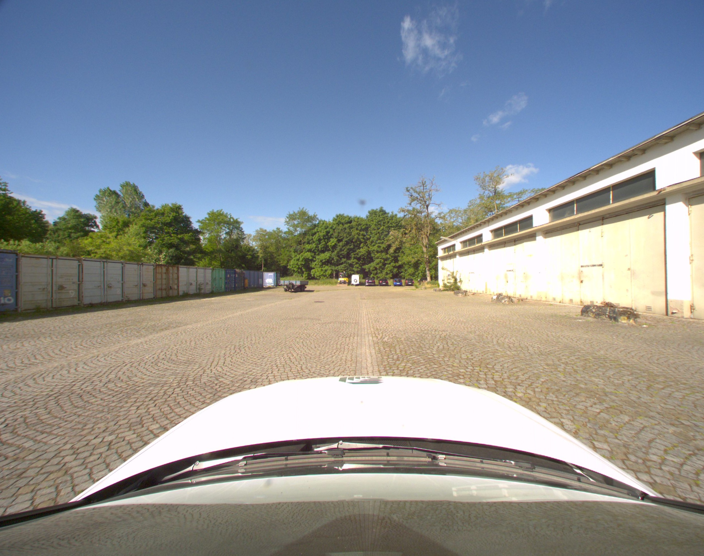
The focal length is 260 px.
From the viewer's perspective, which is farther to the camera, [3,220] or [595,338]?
[3,220]

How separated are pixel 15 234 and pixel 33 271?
22.4 metres

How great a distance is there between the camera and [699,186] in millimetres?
7423

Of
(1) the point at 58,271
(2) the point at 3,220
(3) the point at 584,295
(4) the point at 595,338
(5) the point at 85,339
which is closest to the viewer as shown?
(4) the point at 595,338

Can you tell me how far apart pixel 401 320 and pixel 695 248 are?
8753 mm

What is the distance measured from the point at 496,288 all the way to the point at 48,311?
25048 millimetres

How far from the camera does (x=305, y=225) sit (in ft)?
205

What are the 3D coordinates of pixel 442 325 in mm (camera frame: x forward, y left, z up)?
(7975, -2590, -1480)

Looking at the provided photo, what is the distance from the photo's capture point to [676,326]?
6.95 m

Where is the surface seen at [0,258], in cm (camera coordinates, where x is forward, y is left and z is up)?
(1047, 1419, 73)

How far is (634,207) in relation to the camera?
934 centimetres

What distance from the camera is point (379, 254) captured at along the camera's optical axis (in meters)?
61.3

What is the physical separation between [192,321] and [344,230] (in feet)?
178

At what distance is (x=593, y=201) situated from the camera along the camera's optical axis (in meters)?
11.1

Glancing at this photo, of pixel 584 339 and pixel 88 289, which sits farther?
pixel 88 289

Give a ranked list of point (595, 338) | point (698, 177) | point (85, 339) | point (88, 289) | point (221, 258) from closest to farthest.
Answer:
point (595, 338) → point (85, 339) → point (698, 177) → point (88, 289) → point (221, 258)

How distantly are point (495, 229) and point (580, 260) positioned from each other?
7961 millimetres

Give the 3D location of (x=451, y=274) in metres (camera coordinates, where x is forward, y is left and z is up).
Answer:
(25.47, -9.19, 0.21)

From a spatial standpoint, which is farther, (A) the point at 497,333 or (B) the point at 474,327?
(B) the point at 474,327

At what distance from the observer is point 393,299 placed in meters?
19.5

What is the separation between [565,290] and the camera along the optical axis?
1256 centimetres

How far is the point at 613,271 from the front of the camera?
33.3 feet

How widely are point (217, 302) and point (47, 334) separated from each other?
34.3 feet
